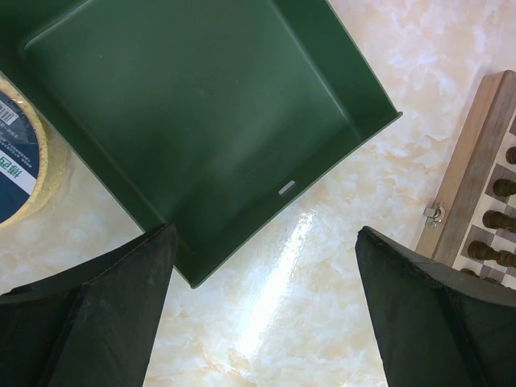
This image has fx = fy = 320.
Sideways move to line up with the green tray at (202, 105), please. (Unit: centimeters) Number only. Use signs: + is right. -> -4.9
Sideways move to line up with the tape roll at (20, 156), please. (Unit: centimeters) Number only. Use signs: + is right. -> -14.6
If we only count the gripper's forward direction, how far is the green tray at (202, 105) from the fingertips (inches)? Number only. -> 5.1
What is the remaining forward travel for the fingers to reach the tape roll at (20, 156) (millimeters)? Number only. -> 54
